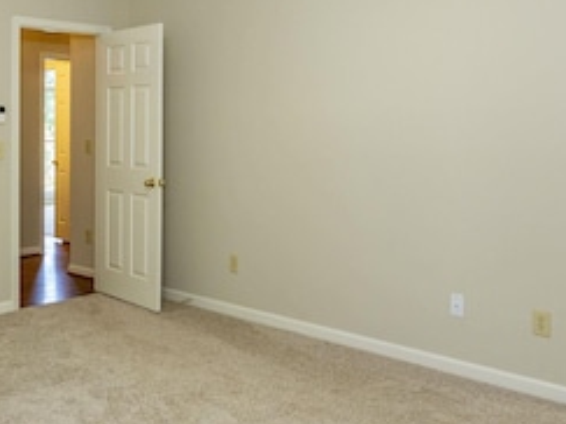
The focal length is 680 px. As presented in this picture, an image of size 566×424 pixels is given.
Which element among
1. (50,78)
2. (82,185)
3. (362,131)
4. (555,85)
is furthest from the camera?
(50,78)

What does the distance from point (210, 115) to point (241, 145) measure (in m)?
0.36

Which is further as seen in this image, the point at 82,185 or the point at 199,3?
the point at 82,185

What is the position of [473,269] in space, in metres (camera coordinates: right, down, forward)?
(0.94, 0.27, 3.79)

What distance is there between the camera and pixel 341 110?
4.15 metres

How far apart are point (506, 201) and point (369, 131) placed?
83 centimetres

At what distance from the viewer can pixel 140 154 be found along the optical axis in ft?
16.0

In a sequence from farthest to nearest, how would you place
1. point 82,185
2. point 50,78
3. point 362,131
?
1. point 50,78
2. point 82,185
3. point 362,131

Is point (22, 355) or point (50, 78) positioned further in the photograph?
point (50, 78)

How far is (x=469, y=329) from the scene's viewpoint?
3.84 meters

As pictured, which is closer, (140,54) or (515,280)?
(515,280)

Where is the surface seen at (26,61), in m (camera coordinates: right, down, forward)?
(-2.79, -1.63, 6.91)

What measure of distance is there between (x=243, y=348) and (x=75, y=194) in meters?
3.10

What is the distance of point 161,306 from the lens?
16.2 feet

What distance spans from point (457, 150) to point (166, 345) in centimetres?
198

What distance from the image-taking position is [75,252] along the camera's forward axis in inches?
250

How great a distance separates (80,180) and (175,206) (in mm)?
1758

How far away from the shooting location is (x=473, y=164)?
372cm

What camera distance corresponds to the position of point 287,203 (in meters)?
4.47

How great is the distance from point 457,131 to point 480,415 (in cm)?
137

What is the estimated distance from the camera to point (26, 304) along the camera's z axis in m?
4.91

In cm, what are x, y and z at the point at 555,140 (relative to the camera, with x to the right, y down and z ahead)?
(125, -36, 348)

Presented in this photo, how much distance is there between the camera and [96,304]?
4.94 metres
